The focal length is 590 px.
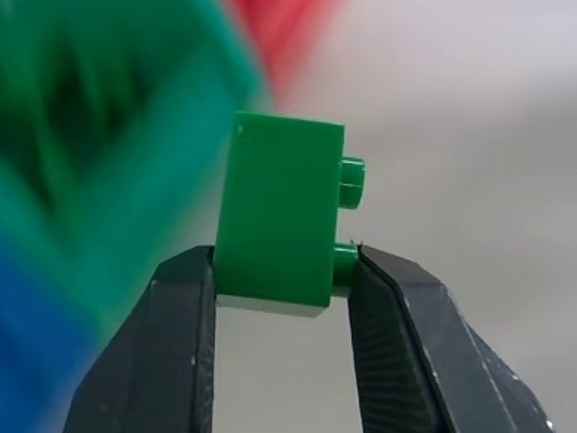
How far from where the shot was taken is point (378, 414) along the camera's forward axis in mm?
75

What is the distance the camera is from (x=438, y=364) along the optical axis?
65mm

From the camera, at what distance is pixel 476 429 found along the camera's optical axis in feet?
0.195

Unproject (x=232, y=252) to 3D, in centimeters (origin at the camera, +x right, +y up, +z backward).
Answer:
(-0.9, -0.6, -9.1)

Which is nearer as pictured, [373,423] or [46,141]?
[373,423]

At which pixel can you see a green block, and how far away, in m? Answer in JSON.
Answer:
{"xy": [279, 235], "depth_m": 0.092}

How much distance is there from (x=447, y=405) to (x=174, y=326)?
0.032m

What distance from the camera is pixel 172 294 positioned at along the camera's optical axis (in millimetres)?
76

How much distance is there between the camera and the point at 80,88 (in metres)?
0.203

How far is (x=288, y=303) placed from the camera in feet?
0.295

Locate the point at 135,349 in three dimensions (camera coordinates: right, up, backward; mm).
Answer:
(-18, -16, -67)

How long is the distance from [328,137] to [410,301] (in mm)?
34

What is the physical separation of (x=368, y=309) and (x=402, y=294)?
0.010 metres

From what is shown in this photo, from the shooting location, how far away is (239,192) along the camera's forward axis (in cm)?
9.4

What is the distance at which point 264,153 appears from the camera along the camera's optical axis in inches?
3.80
